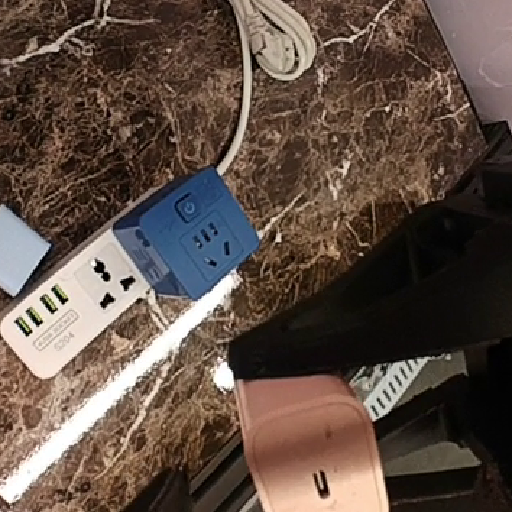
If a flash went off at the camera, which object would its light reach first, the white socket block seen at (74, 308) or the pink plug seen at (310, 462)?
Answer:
the pink plug
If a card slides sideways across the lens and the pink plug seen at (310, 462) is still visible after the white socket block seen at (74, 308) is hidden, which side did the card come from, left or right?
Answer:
left
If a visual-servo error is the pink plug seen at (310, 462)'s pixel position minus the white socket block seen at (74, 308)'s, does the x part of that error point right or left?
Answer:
right
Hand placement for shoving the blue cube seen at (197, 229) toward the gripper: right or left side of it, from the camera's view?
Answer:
left
